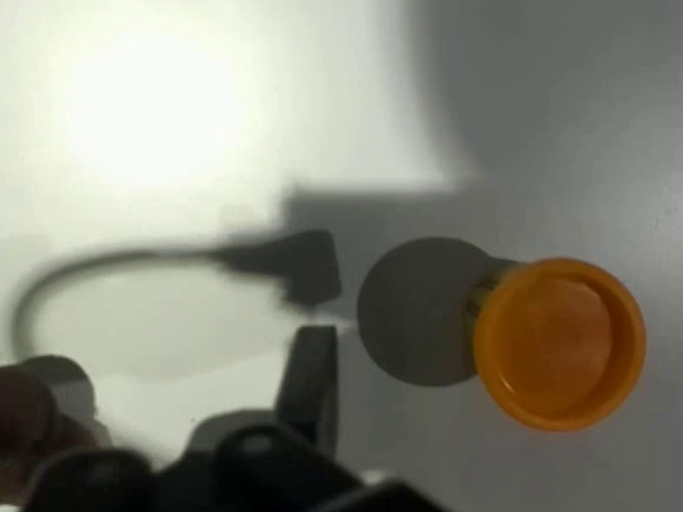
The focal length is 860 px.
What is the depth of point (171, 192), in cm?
28.1
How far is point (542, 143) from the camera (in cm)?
29.7
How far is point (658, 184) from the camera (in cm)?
30.4
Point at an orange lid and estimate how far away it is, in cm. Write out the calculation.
Position in the image: (559, 328)
Edge pixels: (472, 344), (644, 344)
Apparent span = 644 - 472 = 172 px
Physical span ≈ 5.0 cm
Distance from the camera = focal length · physical span / apparent span = 860 · 5.0 / 172 = 25.0 cm
